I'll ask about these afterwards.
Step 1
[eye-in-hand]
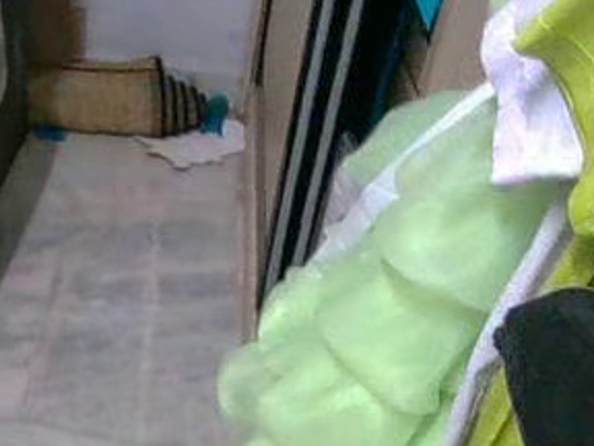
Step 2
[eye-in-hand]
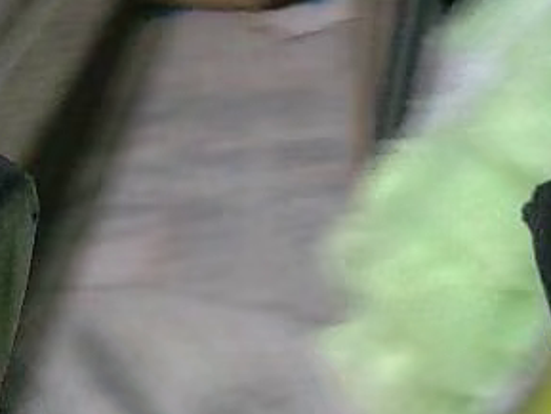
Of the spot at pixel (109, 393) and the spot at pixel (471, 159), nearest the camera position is the spot at pixel (471, 159).
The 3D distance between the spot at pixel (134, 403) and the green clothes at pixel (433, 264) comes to 49.8 centimeters.
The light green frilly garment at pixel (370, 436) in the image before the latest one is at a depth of 59.5 centimeters.
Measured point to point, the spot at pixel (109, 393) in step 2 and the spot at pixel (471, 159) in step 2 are 57.5 centimeters apart.
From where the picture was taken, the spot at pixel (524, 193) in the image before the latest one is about 53.6 centimeters away.
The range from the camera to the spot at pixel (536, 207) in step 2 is 10.7 centimeters.
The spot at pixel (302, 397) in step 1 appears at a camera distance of 62.9 centimeters.
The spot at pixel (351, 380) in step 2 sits 67.0 centimeters from the camera.
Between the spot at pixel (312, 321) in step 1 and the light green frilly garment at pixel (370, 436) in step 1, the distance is 11.5 centimeters.
